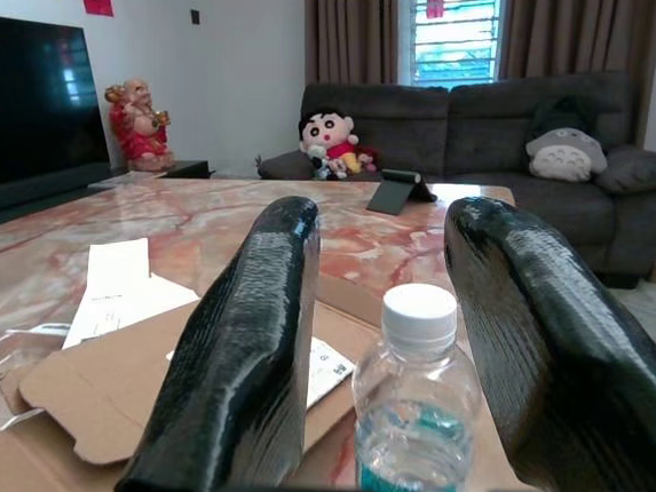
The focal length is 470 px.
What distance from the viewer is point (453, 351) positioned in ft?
0.58

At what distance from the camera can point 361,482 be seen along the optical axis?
0.20 m

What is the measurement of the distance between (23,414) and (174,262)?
341 mm

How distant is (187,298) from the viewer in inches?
18.60

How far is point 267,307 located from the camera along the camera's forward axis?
0.196 ft

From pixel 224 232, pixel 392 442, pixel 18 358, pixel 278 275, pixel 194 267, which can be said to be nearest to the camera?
pixel 278 275

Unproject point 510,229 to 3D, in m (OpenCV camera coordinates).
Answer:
(0.029, -0.003, 0.076)

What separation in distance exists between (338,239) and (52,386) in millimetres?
432

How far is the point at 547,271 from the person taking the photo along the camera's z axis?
0.07 meters

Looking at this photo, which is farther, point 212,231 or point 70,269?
point 212,231

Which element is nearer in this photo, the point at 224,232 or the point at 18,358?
the point at 18,358

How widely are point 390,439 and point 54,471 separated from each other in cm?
16.2

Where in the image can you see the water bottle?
[418, 406]

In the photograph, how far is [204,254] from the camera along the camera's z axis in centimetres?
60.4

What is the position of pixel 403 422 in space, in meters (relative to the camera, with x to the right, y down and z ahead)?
(0.029, 0.068, 0.182)

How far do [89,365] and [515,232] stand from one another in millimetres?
281

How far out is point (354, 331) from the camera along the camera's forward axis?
15.17 inches

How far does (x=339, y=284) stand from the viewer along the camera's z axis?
17.70 inches
